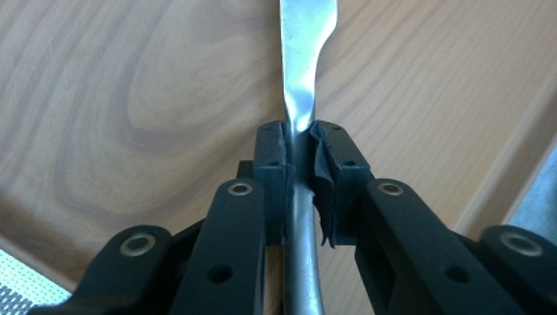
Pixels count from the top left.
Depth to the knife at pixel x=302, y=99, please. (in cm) 10.1
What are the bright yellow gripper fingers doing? The fingers are black, not yellow; they're gripping something.
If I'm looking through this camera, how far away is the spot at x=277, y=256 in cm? 10.1
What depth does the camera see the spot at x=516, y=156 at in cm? 13.8
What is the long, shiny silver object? It looks like a table knife.
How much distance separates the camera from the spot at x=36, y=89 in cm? 9.1
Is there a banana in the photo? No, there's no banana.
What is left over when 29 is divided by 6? The remainder is 5, since 6 times 4 is 24.
